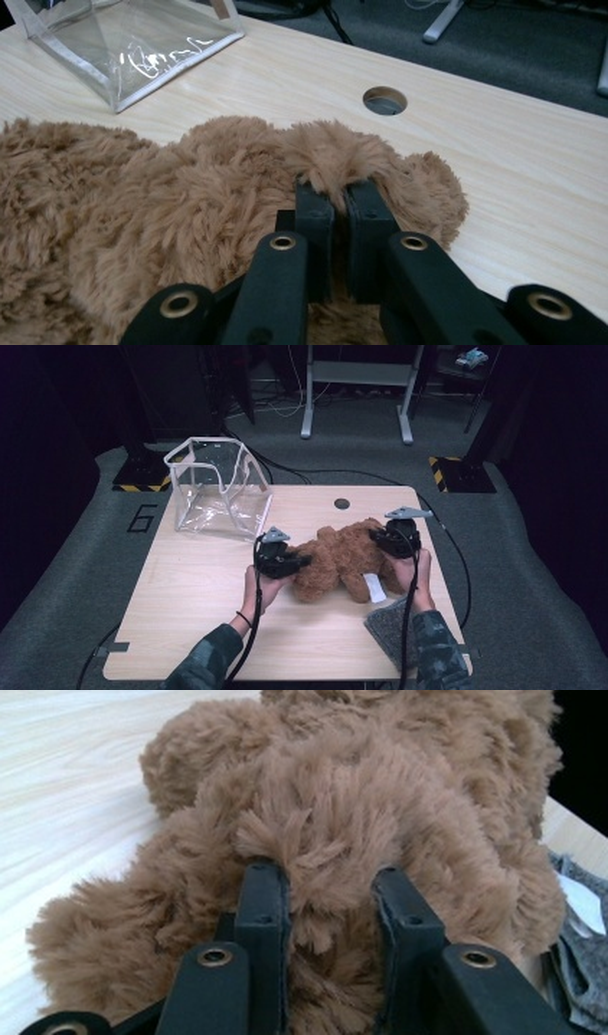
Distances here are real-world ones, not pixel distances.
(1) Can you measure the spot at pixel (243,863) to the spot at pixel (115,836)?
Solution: 159 millimeters
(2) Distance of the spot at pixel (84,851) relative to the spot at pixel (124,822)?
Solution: 30 millimeters
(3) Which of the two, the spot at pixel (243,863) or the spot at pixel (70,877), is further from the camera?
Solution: the spot at pixel (70,877)
